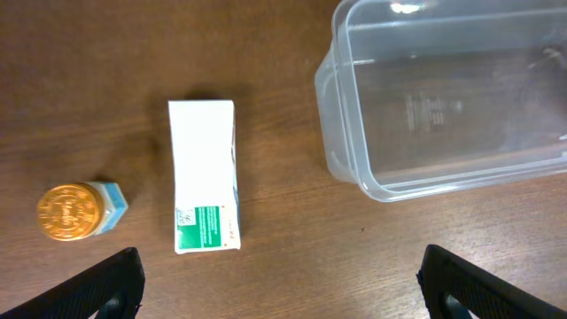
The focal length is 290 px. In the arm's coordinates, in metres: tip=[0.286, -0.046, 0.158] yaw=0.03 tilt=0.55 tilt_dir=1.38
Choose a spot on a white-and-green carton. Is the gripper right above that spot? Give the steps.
White-and-green carton: pixel (201, 119)
Where the gripper would land: (258, 212)
Gap right in the picture: about -0.049 m
Gap up in the picture: about 0.076 m
Picture right, in the arm's axes = (cos(yaw), sin(yaw)) = (cos(0.03), sin(0.03)) = (1.000, 0.030)
Picture up, in the arm's axes = (-sin(yaw), cos(yaw)) = (-0.030, 1.000)
Move = gap right * picture right + gap up * picture up = -0.049 * (1.000, 0.030) + 0.076 * (-0.030, 1.000) = (-0.051, 0.075) m
New position = tip + move = (0.286, -0.046) + (-0.051, 0.075) = (0.235, 0.029) m
Length of the move = sqrt((-0.051)^2 + 0.075^2) = 0.091 m
Lined up (within 0.02 m)? 0.091 >= 0.02, so no
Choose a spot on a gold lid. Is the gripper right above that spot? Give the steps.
Gold lid: pixel (72, 204)
Where the gripper would land: (258, 212)
Gap right in the picture: about -0.129 m
Gap up in the picture: about 0.011 m
Picture right, in the arm's axes = (cos(yaw), sin(yaw)) = (cos(0.03), sin(0.03)) = (1.000, 0.030)
Picture up, in the arm's axes = (-sin(yaw), cos(yaw)) = (-0.030, 1.000)
Move = gap right * picture right + gap up * picture up = -0.129 * (1.000, 0.030) + 0.011 * (-0.030, 1.000) = (-0.129, 0.007) m
New position = tip + move = (0.286, -0.046) + (-0.129, 0.007) = (0.157, -0.039) m
Length of the move = sqrt((-0.129)^2 + 0.007^2) = 0.129 m
Lined up (within 0.02 m)? 0.129 >= 0.02, so no
